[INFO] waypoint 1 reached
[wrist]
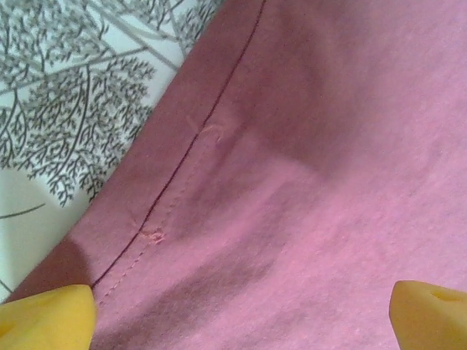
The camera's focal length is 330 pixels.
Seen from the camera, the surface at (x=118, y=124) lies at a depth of 98 mm.
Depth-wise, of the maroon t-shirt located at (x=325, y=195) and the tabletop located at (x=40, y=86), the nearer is the tabletop.
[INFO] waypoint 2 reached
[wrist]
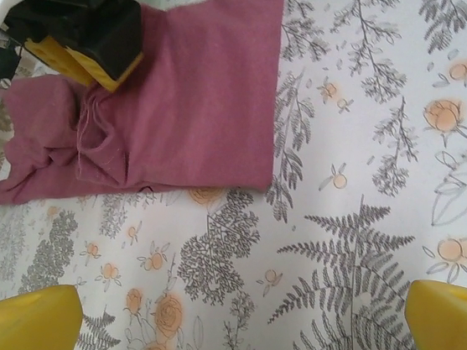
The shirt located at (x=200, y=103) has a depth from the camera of 267 mm.
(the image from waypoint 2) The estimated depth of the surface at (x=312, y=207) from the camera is 204 mm.
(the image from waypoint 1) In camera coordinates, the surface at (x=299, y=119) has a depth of 121 mm.
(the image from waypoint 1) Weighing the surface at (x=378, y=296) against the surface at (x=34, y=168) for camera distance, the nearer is the surface at (x=34, y=168).
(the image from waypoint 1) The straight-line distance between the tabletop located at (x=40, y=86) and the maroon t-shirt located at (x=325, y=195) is 105 mm.
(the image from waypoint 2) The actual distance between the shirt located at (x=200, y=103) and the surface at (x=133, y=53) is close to 62 mm.
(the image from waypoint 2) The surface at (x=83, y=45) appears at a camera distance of 205 mm.
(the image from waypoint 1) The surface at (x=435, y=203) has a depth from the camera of 158 mm.
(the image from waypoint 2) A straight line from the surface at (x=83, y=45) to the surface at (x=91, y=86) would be 79 mm long.
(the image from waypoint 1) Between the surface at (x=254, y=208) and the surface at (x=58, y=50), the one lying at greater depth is the surface at (x=254, y=208).
